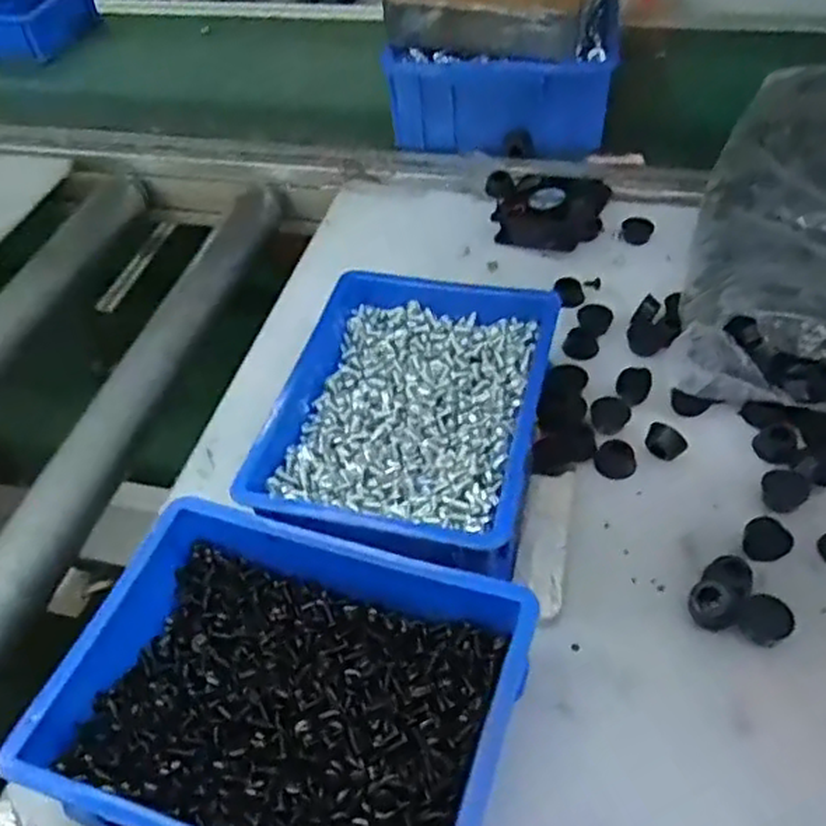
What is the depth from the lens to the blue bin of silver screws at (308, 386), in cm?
46.9
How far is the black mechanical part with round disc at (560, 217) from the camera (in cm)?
62.2
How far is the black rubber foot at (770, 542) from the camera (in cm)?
42.3
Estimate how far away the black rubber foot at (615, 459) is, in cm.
46.8
